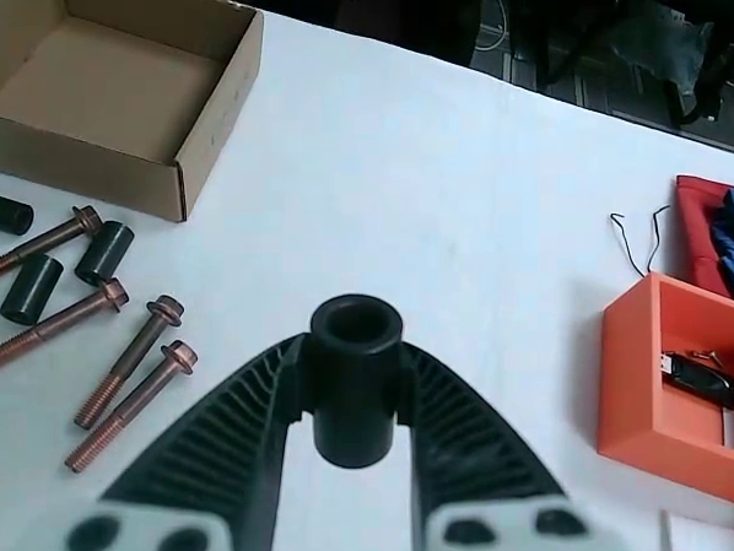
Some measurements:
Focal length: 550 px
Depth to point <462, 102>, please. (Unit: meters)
Roughly 0.452 m from the viewpoint.
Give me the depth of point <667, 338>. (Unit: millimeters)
Estimated at 359 mm.
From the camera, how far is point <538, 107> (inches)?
Looks like 18.4 in.
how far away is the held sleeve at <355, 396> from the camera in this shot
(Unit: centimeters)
It's 13.1 cm away.
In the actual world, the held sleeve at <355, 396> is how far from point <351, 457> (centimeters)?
I'd say 2.1 cm.
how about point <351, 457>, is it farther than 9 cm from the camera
Yep.
